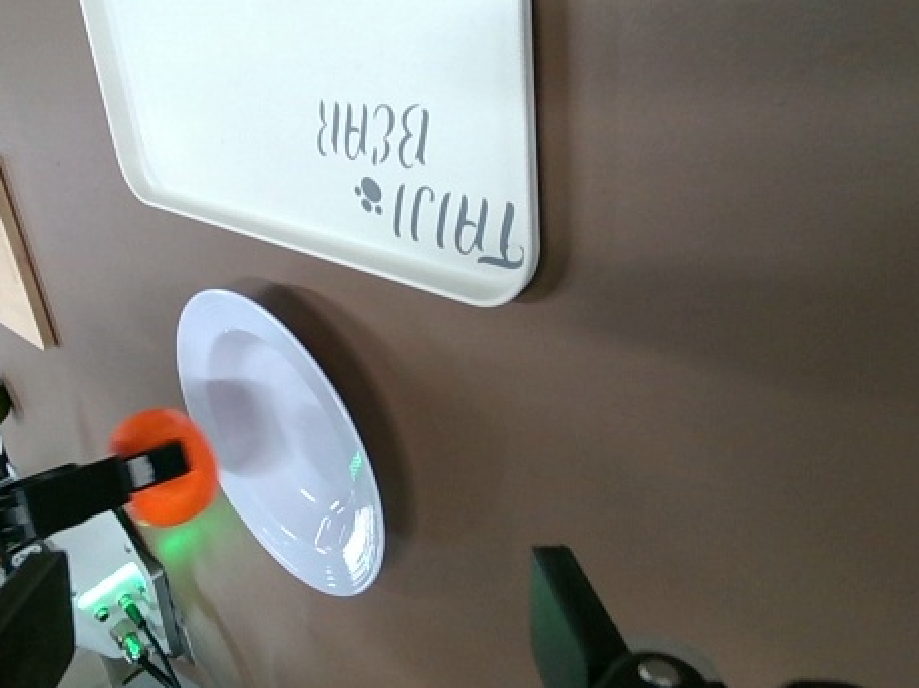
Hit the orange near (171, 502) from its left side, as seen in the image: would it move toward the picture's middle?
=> Yes.
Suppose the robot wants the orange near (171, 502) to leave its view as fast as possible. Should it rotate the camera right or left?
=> Right.
